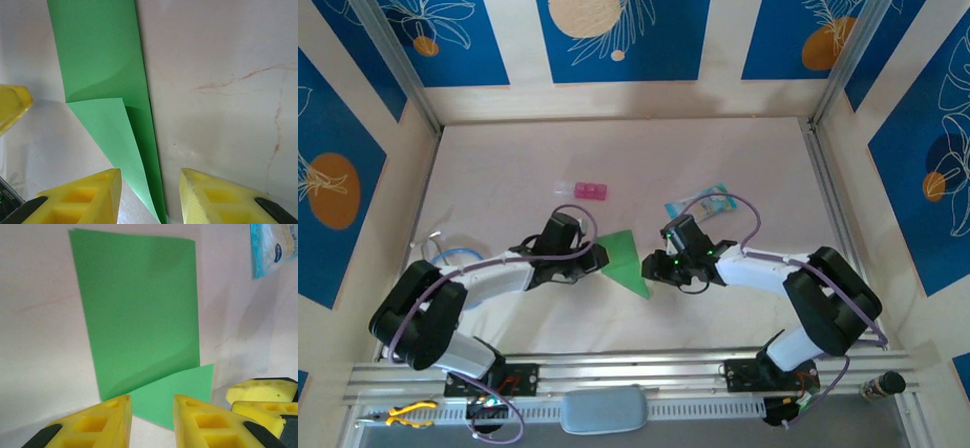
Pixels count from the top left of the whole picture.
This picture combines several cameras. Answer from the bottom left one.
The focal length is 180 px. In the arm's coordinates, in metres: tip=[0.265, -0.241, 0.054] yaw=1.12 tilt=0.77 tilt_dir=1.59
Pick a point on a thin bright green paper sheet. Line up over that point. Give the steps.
Thin bright green paper sheet: pixel (139, 308)
Going straight down, the gripper lands at: (114, 382)
Error right in the image ≈ 0.021 m
Error up in the image ≈ 0.049 m
Image right, in the arm's axes = (cos(yaw), sin(yaw)) = (cos(1.12), sin(1.12)) = (0.436, 0.900)
Image up, in the arm's axes = (-sin(yaw), cos(yaw)) = (-0.900, 0.436)
Move = error right · image right + error up · image up = 0.021 · (0.436, 0.900) + 0.049 · (-0.900, 0.436) = (-0.035, 0.040) m
Goal = tip + move = (0.265, -0.241) + (-0.035, 0.040) = (0.230, -0.201) m
Length of the move = √((-0.035)² + 0.040²) = 0.053 m
Already lined up (within 0.02 m)? 0.053 ≥ 0.02, so no
